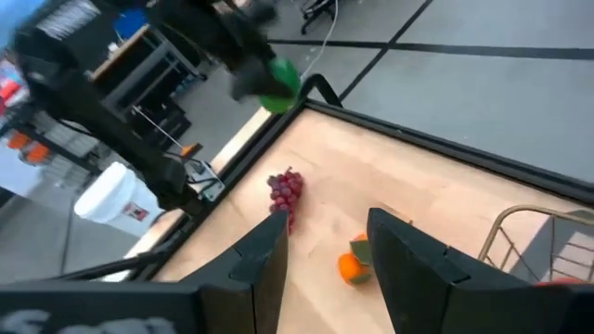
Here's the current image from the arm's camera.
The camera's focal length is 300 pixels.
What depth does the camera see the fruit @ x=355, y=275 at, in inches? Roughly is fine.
Approximately 15 in.
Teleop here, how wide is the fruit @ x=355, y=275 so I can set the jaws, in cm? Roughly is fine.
Approximately 3 cm.
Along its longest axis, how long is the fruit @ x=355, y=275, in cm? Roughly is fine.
Approximately 4 cm.
